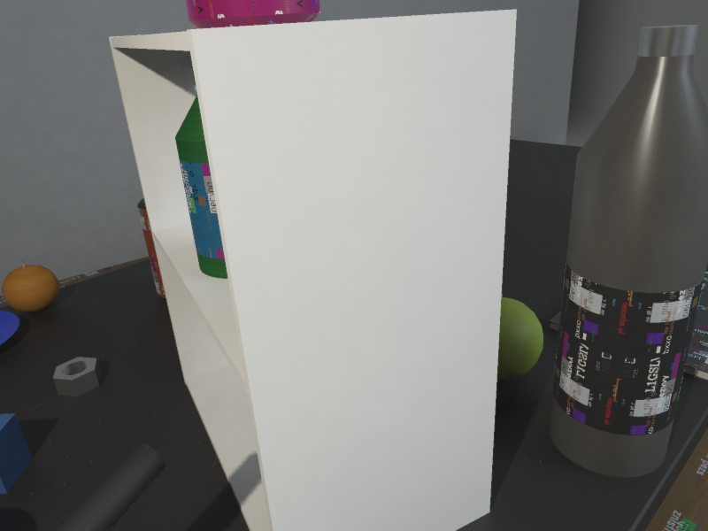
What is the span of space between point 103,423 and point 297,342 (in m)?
0.335

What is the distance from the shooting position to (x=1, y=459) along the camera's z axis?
432 millimetres

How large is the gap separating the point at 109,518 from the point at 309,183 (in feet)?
0.623

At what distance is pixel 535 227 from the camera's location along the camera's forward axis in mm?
903

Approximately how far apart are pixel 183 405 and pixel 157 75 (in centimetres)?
29.9

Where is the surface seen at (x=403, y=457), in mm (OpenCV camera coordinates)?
(29, 115, 330)

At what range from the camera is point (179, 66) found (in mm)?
456

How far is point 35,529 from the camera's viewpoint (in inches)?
15.84

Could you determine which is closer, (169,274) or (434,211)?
(434,211)

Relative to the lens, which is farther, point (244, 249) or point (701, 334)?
point (701, 334)

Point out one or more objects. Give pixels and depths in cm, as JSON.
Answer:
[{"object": "nut", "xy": [80, 380], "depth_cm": 54.7}, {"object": "bottle", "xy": [634, 265], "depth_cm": 34.9}]

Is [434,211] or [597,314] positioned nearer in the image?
[434,211]

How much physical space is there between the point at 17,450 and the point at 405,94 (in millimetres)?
428

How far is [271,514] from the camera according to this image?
295mm

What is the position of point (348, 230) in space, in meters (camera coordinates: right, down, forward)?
(-0.003, -0.016, 0.258)

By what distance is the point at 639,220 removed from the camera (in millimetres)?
338

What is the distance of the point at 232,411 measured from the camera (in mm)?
503

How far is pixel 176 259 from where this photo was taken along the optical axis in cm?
42.4
